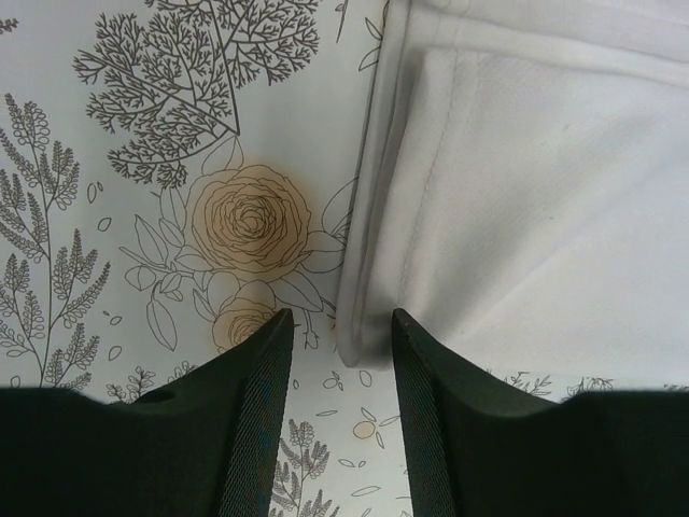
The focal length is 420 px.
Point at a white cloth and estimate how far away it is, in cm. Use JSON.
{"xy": [524, 225], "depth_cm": 14.5}
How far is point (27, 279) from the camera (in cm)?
13.8
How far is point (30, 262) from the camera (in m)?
0.14
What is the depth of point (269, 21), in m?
0.12
